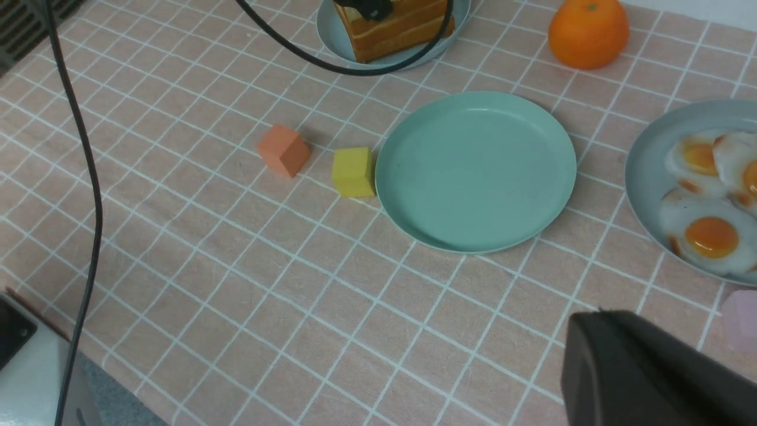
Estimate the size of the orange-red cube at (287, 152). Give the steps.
True size: about 4.9 cm
Edges: (264, 135), (303, 165)
Size in the image = sqrt((303 - 264)^2 + (165 - 135)^2) = 49 px
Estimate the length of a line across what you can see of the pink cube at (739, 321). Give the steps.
True size: about 4.4 cm
Edges: (739, 290), (739, 351)
Size in the image = 351 - 290 = 61 px
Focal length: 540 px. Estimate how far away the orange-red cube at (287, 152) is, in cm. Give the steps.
Distance = focal length * true size / size in the image = 540 * 4.9 / 49 = 54.0 cm
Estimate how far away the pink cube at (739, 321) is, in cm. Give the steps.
Distance = focal length * true size / size in the image = 540 * 4.4 / 61 = 39.0 cm
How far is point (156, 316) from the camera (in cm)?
50.9
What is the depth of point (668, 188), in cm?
47.5
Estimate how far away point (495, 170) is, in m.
0.52
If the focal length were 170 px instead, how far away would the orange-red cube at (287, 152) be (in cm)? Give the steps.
Distance = focal length * true size / size in the image = 170 * 4.9 / 49 = 17.0 cm
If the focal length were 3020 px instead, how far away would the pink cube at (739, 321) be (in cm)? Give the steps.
Distance = focal length * true size / size in the image = 3020 * 4.4 / 61 = 217.8 cm
